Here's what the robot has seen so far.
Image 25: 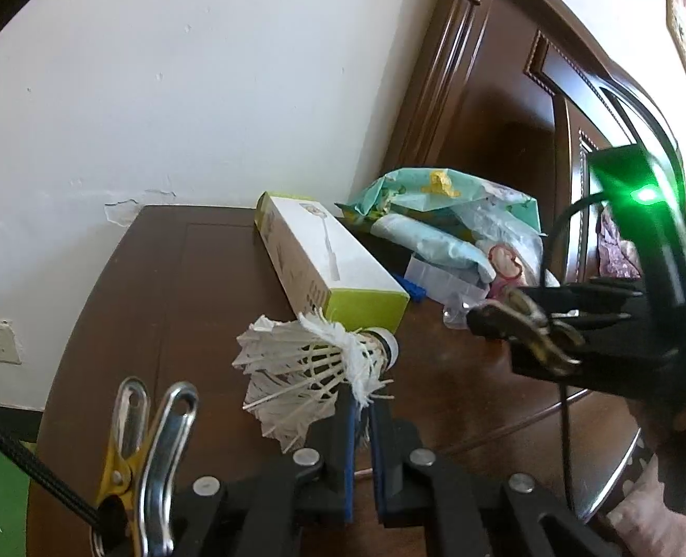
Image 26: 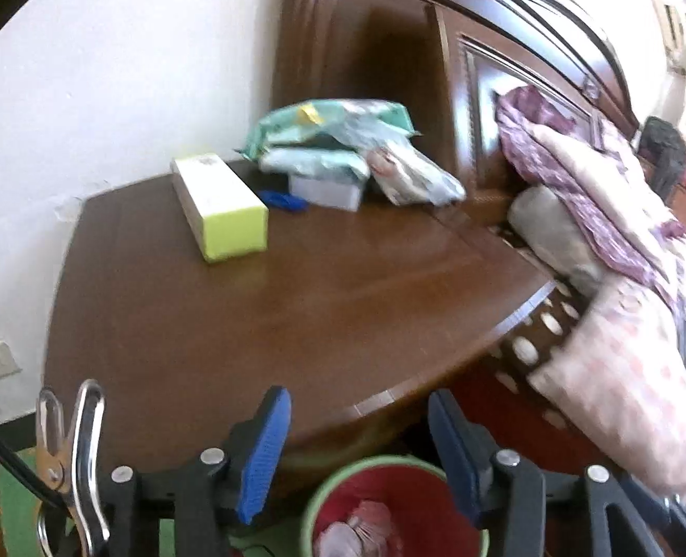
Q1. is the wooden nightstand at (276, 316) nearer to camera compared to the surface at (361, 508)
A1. Yep

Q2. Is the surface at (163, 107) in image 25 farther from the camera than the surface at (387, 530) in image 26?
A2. Nope

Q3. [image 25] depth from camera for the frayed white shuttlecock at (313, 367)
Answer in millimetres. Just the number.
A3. 123

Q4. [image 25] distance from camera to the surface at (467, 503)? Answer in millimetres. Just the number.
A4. 55

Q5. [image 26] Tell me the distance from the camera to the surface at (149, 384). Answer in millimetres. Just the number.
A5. 152

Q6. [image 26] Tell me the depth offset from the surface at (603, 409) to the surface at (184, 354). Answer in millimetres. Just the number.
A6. -44

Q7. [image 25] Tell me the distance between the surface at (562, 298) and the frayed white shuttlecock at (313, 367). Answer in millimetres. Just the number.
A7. 176

